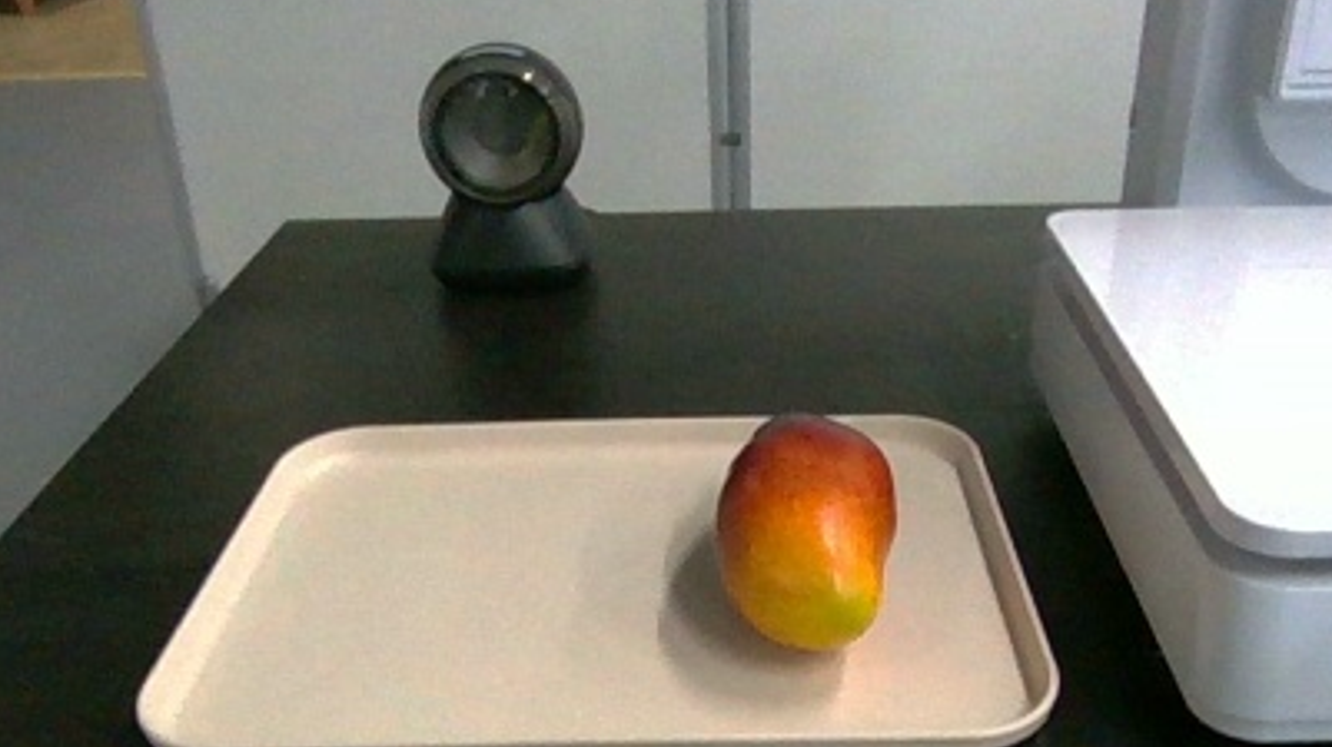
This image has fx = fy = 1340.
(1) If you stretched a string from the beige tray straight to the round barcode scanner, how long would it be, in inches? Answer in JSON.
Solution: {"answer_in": 14.5}
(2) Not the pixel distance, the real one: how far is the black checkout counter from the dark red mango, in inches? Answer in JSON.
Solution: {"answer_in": 10.8}
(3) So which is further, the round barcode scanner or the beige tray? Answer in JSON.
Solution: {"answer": "round barcode scanner"}
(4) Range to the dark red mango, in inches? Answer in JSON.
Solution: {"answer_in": 17.4}
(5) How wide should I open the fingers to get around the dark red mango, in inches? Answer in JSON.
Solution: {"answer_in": 2.4}
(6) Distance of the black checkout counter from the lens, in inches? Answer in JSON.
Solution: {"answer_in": 17.7}
